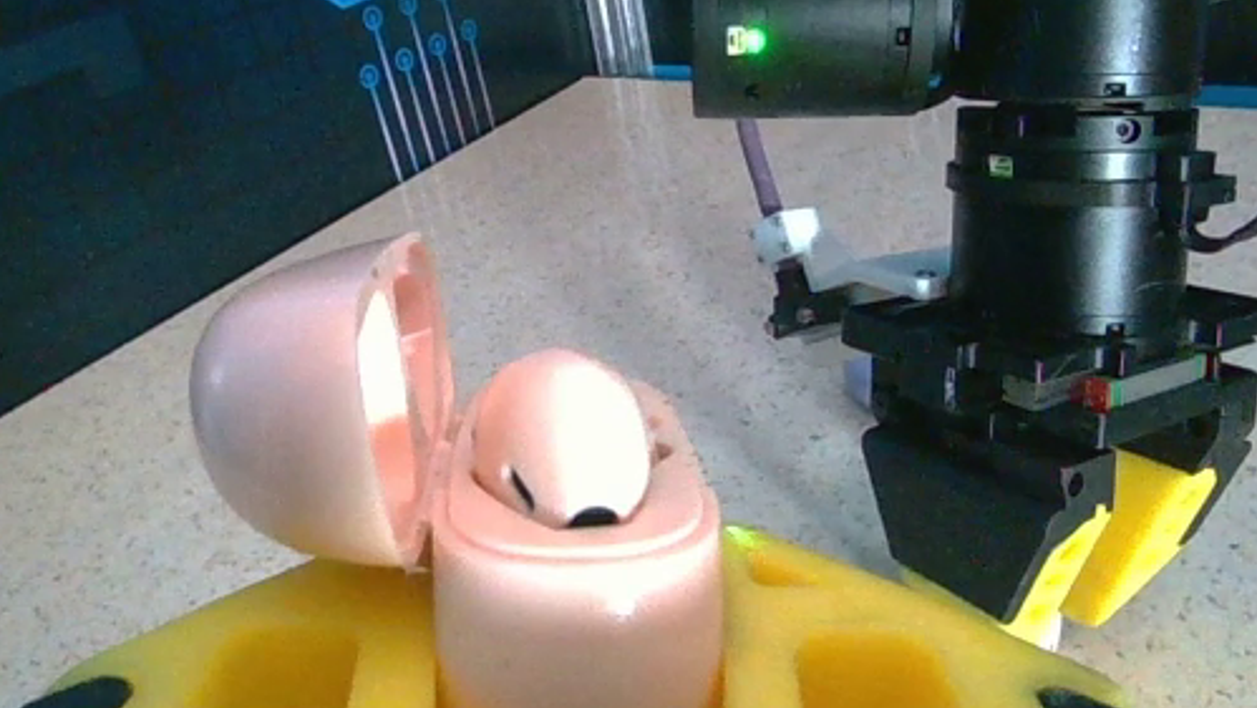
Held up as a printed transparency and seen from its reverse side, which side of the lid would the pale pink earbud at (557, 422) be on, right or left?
Left.

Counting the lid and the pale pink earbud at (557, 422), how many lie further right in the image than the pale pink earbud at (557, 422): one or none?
None.

